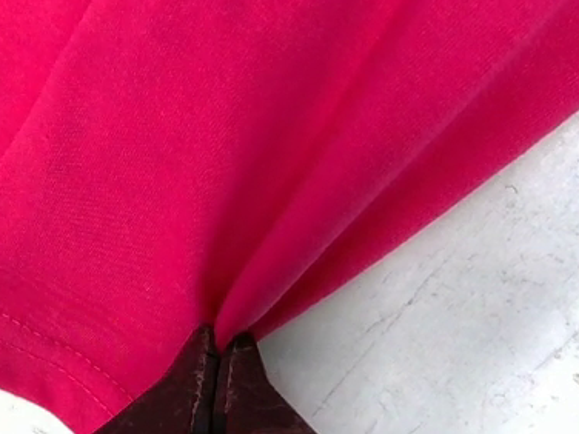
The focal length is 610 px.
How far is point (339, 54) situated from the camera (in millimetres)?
114

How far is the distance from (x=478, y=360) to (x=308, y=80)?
71mm

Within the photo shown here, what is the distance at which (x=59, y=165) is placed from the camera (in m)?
0.132

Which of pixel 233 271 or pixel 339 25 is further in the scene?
pixel 233 271

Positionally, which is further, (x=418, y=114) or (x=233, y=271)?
(x=233, y=271)

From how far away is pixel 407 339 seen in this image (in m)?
0.137

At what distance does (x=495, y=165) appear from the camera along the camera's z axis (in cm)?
11.5

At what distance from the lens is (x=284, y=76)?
0.383ft

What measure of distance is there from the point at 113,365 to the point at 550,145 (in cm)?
11.3

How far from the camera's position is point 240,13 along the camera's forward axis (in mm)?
114

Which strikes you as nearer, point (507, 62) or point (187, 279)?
point (507, 62)

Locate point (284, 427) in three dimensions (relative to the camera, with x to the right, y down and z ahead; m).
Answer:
(-0.001, 0.031, 0.086)

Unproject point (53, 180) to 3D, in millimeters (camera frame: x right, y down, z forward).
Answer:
(-53, -8, 134)

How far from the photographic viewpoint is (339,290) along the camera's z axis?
0.136m

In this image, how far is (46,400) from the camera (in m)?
0.157

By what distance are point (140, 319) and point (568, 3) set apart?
4.25 inches

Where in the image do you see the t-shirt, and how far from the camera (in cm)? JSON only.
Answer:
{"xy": [230, 90], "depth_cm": 11.9}

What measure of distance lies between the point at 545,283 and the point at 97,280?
10.0 centimetres
